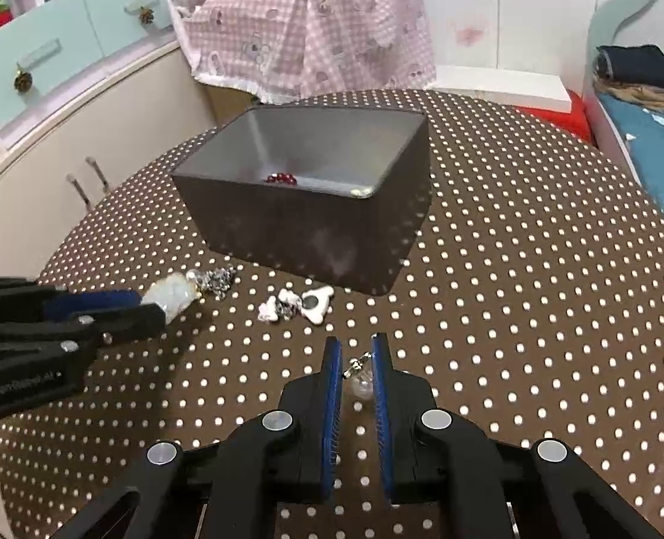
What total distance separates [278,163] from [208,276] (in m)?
0.119

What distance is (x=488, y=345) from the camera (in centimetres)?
17.3

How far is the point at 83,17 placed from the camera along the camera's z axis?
0.658 meters

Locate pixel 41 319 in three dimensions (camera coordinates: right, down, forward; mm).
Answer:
(-150, 26, 146)

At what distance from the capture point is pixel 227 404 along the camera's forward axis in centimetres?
18.0

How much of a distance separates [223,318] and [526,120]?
33.4 centimetres

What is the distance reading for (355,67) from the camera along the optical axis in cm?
89.5

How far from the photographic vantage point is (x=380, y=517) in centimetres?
12.9

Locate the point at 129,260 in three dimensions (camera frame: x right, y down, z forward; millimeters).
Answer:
(-172, -7, 283)

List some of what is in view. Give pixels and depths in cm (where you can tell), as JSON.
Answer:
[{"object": "small pearl earring", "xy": [361, 383]}, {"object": "dotted tablecloth", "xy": [539, 313], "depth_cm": 17.8}, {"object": "dark box", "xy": [312, 217], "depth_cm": 18.5}]

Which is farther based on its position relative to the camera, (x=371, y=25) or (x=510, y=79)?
(x=510, y=79)

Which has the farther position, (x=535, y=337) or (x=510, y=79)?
(x=510, y=79)

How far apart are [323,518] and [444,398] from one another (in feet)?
0.257

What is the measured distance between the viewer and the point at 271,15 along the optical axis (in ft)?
2.450

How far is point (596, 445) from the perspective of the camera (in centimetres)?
12.3

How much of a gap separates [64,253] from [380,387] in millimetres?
379

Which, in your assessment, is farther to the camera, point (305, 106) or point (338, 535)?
point (305, 106)

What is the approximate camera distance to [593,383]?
14.3 centimetres
